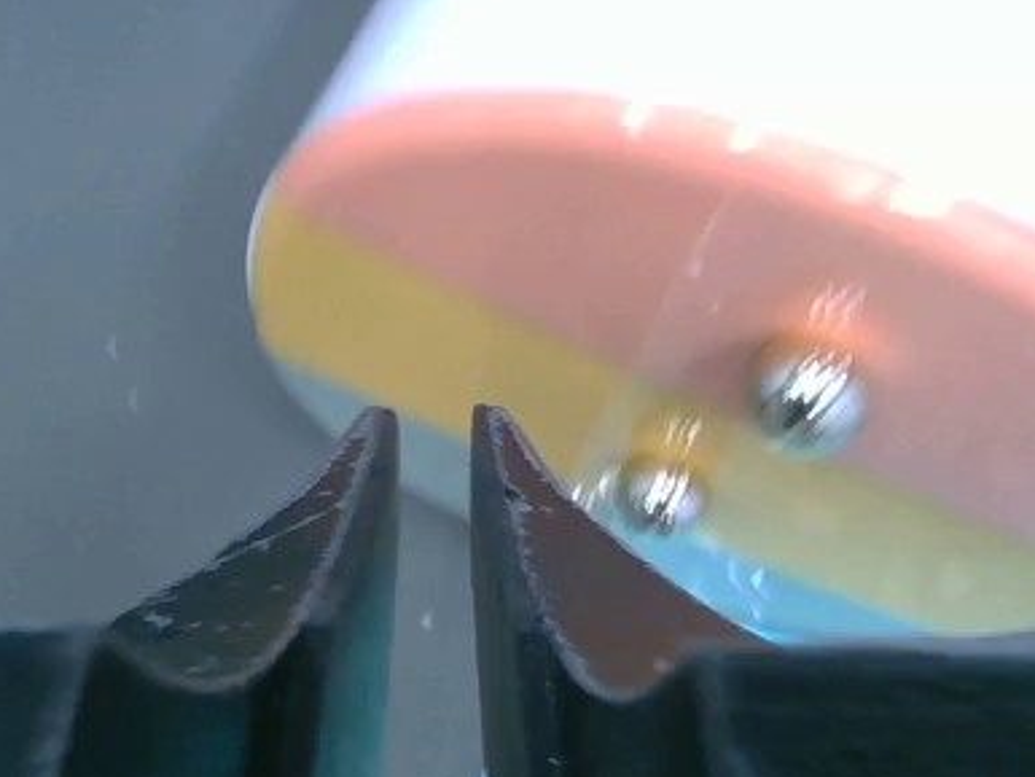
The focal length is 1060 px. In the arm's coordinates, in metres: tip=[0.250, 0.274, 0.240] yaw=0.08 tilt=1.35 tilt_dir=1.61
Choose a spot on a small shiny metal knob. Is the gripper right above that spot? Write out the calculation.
Small shiny metal knob: at (810, 399)
Spot straight below the gripper: (308, 652)
Gap right in the image: about 0.070 m
Gap up in the image: about 0.016 m
Image right, in the arm's axes = (cos(yaw), sin(yaw)) = (cos(0.08), sin(0.08)) = (0.997, 0.080)
Image up, in the arm's axes = (-sin(yaw), cos(yaw)) = (-0.080, 0.997)
Move = gap right * image right + gap up * image up = 0.070 * (0.997, 0.080) + 0.016 * (-0.080, 0.997) = (0.069, 0.022) m
New position = tip + move = (0.250, 0.274) + (0.069, 0.022) = (0.319, 0.296) m
Length of the move = sqrt(0.069^2 + 0.022^2) = 0.072 m
Lined up (within 0.02 m)? 0.072 >= 0.02, so no
